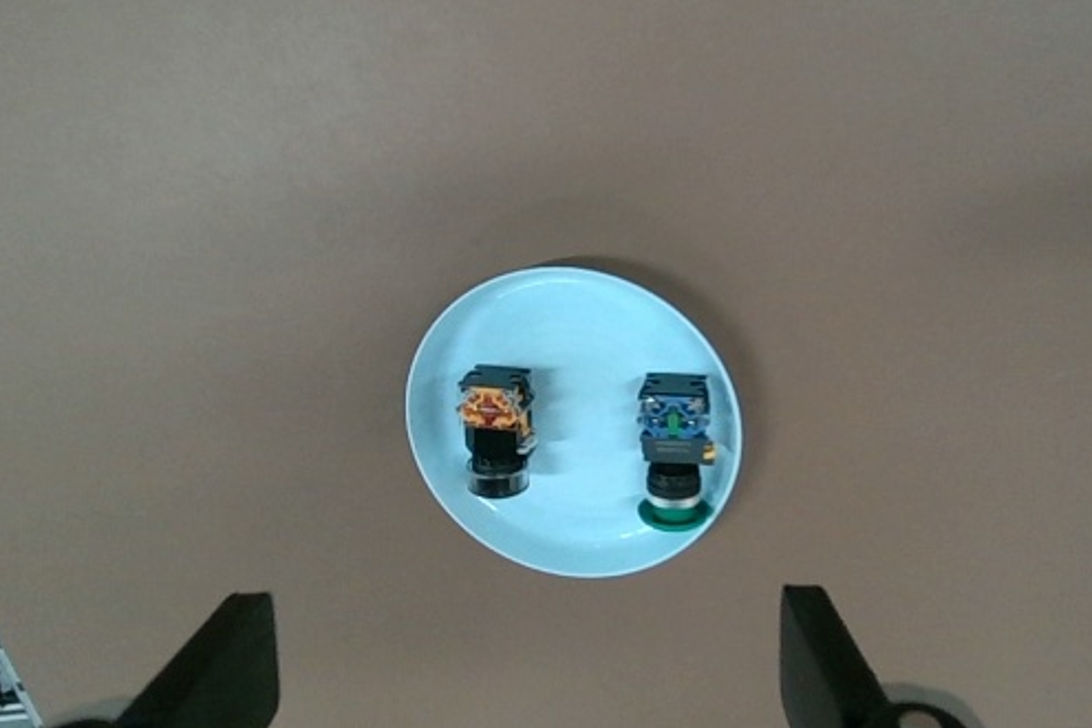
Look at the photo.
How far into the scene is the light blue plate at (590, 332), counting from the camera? 459 mm.
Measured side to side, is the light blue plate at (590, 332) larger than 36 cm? No.
